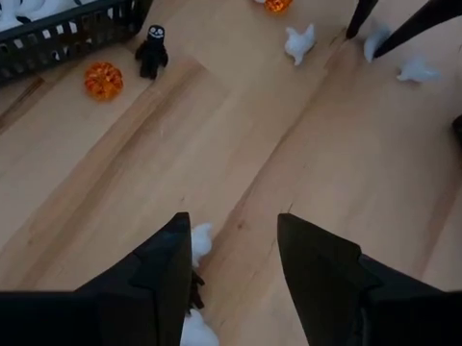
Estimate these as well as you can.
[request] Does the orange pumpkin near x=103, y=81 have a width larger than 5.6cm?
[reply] no
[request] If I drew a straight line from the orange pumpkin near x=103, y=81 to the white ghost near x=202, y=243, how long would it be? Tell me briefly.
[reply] The 3D distance between the orange pumpkin near x=103, y=81 and the white ghost near x=202, y=243 comes to 11.6cm.
